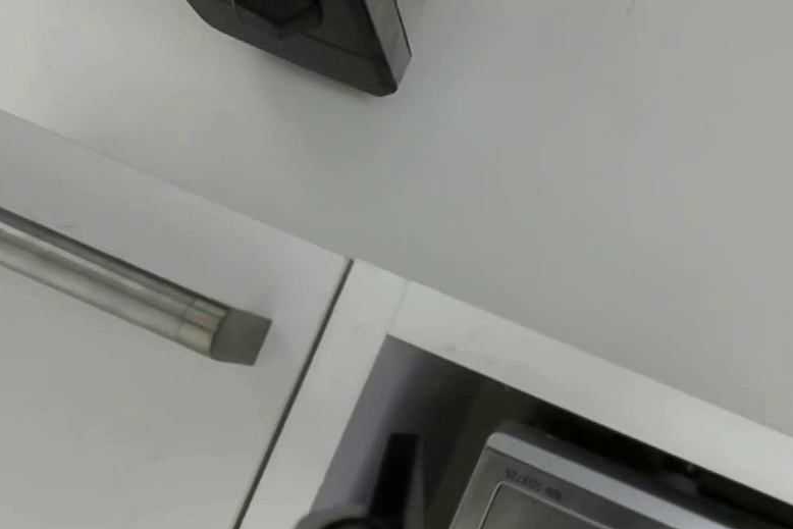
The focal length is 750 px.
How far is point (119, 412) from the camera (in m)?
0.240
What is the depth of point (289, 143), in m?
0.620
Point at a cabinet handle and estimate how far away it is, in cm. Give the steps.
Pixel: (215, 329)
Opposite edges: (24, 274), (45, 226)
Apparent size = √((45 - 24)² + (274 - 226)²) = 52 px
Real size ≈ 1.5 cm
Depth = focal length × real size / apparent size = 750 × 1.5 / 52 = 21.6 cm
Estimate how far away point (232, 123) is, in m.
0.625
